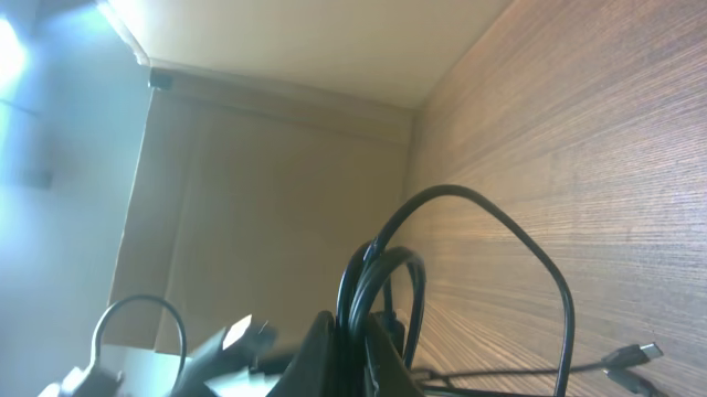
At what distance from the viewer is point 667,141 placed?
0.905 feet

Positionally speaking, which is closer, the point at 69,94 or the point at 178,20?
the point at 178,20

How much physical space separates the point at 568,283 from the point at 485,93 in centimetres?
36.9

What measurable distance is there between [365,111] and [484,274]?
2.100ft

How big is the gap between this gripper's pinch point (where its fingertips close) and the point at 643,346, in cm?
29.0

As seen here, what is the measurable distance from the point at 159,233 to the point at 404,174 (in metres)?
0.694

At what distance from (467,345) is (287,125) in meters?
0.728

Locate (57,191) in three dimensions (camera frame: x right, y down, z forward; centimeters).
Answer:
(-180.0, -4.0, 218.8)

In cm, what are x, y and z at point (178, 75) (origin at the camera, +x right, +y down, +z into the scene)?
(-47.8, -34.2, 99.3)

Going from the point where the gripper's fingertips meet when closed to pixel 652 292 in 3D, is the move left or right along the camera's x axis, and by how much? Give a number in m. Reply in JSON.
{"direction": "right", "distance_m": 0.228}

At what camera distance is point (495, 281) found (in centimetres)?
47.6

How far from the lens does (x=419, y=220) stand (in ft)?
2.740

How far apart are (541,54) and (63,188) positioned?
2663 mm

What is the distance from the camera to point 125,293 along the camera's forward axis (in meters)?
0.960

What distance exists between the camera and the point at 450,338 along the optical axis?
0.577 metres

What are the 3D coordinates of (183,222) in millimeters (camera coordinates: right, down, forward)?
(-452, 67, 974)

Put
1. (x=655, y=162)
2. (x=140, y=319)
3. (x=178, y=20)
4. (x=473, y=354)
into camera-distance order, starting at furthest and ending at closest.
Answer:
(x=140, y=319)
(x=178, y=20)
(x=473, y=354)
(x=655, y=162)

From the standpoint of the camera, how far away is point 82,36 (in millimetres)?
2259

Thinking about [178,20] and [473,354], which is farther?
[178,20]

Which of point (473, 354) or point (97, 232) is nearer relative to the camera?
point (473, 354)

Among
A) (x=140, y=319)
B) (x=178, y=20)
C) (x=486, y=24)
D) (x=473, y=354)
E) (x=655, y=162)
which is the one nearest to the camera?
(x=655, y=162)

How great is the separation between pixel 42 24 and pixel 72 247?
4.674 feet

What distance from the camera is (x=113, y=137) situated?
2235mm

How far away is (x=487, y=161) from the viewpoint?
0.560 meters

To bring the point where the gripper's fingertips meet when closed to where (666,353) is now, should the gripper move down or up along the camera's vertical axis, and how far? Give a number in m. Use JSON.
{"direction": "down", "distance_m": 0.075}

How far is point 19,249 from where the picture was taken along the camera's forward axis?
2.139 metres

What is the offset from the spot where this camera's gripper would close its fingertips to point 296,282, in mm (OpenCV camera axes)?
(-144, 197, 882)
